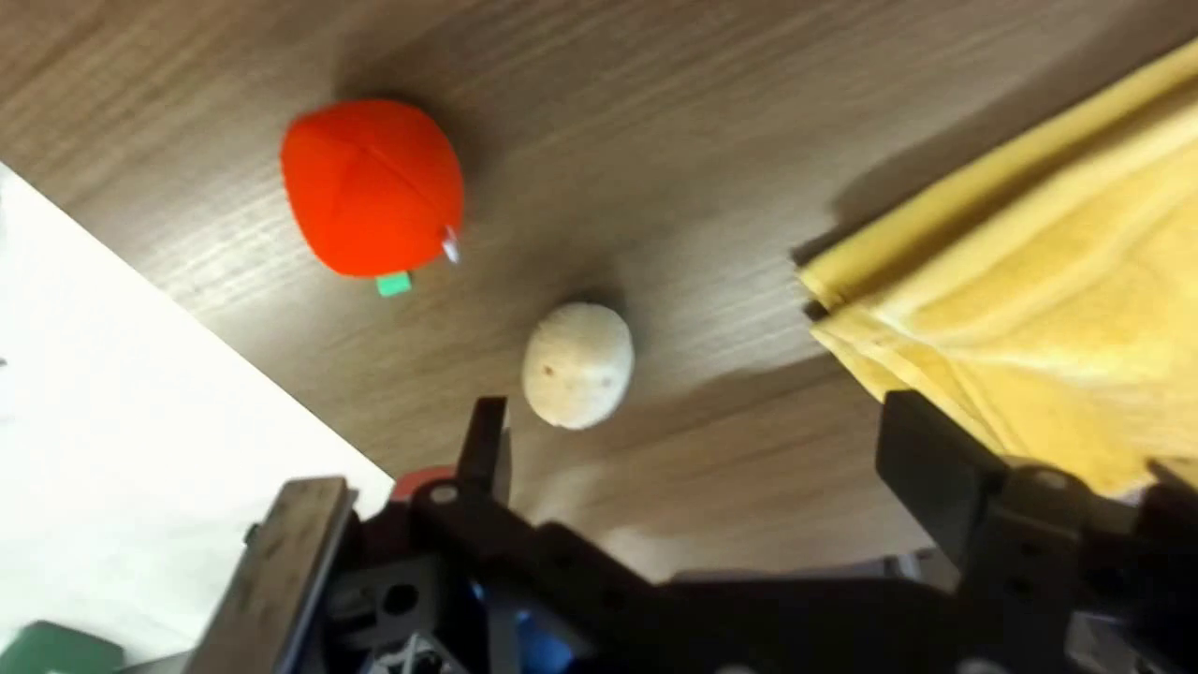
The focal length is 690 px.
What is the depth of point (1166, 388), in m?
0.244
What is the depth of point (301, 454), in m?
0.349
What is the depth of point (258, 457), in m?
0.355
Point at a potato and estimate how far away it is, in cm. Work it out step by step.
Pixel: (578, 364)
Endpoints: (564, 427), (592, 302)
Apparent size = sqrt((592 - 564)^2 + (427 - 302)^2) = 128 px
True size ≈ 5.0 cm
Distance from the camera = focal length * true size / apparent size = 690 * 5.0 / 128 = 27.0 cm
